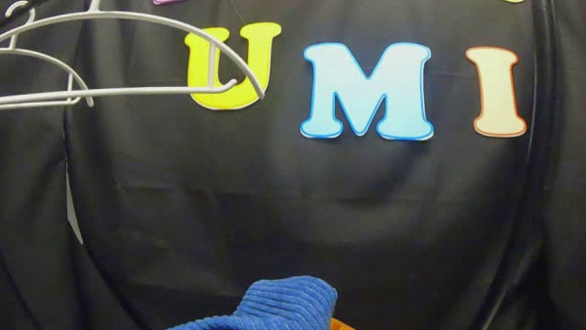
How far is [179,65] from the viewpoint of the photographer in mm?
903

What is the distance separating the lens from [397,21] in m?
0.778

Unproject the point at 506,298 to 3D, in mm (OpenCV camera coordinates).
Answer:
(654, 464, 714)

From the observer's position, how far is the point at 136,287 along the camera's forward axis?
1.008 metres

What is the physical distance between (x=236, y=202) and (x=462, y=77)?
2.558 feet

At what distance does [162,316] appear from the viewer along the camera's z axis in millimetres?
1016

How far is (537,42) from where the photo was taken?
0.692m

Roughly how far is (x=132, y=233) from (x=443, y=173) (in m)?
1.027

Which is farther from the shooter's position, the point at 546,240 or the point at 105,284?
the point at 105,284

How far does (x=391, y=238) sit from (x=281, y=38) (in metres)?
0.728

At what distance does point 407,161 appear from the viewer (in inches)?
32.28

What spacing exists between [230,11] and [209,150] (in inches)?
20.14

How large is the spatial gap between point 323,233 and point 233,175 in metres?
0.324

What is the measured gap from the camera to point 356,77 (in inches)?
31.94

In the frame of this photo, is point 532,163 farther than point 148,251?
No

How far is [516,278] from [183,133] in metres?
1.111

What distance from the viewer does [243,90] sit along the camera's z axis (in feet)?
2.803

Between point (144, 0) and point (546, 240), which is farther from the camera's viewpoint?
point (144, 0)

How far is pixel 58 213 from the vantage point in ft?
2.974

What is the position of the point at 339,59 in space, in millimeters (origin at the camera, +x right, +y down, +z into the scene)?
(124, -333, 812)

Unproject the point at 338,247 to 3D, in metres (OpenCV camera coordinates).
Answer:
(0.129, 0.270, 0.865)
